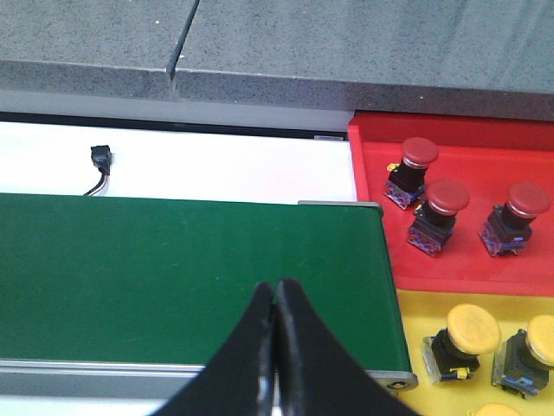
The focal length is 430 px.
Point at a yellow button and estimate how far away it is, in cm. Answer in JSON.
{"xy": [473, 329], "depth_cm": 30.6}
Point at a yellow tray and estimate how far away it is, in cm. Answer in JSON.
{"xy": [424, 309], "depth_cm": 38.9}
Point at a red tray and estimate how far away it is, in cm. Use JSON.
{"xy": [487, 153], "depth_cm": 54.6}
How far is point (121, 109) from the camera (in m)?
0.544
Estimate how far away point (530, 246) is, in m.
0.450
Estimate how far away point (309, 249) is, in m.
0.359
